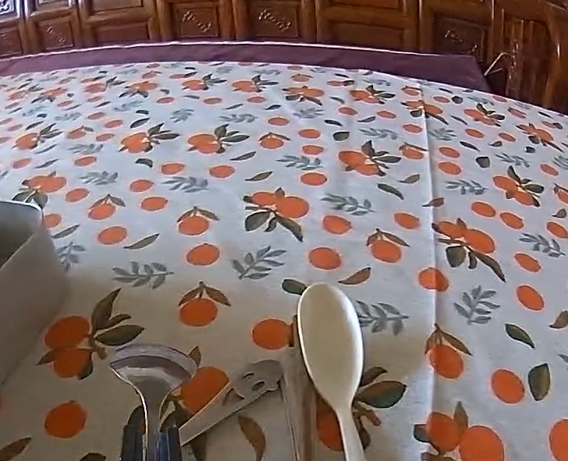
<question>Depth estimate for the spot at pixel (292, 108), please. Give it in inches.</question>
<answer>19.8 in</answer>
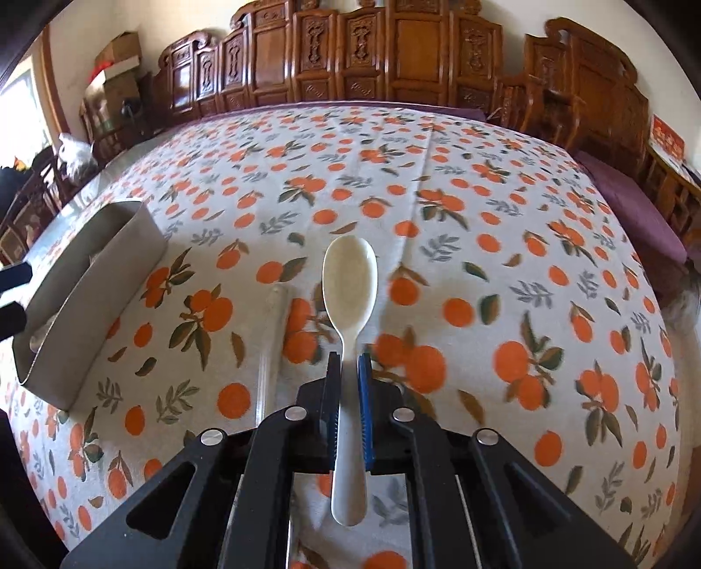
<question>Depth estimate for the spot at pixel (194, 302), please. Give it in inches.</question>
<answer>6.9 in</answer>
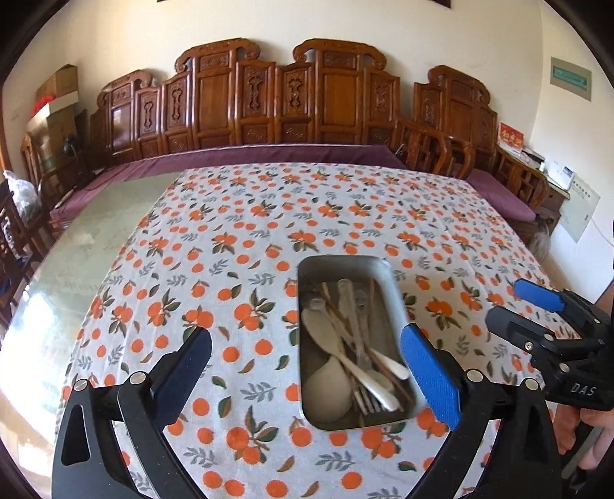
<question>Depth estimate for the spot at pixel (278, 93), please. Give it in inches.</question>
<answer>40.7 in</answer>
